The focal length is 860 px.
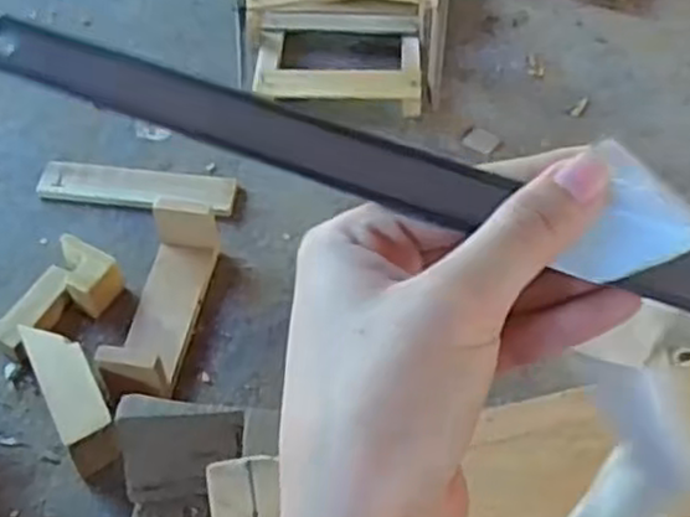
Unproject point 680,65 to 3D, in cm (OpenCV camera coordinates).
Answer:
(44.0, -25.2, 119.2)

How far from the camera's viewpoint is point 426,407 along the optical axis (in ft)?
0.66

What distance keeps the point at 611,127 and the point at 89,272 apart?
66.1cm

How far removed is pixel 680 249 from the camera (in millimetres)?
231

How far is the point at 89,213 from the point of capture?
40.11 inches

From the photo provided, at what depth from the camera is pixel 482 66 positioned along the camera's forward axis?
1.19m

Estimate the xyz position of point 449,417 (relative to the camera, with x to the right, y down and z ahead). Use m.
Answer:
(0.025, 0.038, 0.206)

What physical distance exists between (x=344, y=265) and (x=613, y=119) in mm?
967

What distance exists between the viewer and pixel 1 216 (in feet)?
3.32

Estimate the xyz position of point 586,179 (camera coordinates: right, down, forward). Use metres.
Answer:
(0.062, -0.020, 0.231)

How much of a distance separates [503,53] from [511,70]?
0.03m

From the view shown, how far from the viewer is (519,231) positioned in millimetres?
215

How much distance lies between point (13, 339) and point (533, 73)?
745mm

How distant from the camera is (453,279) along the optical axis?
20.8cm

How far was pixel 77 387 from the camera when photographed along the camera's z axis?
0.77 m

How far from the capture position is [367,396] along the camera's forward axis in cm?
20.0
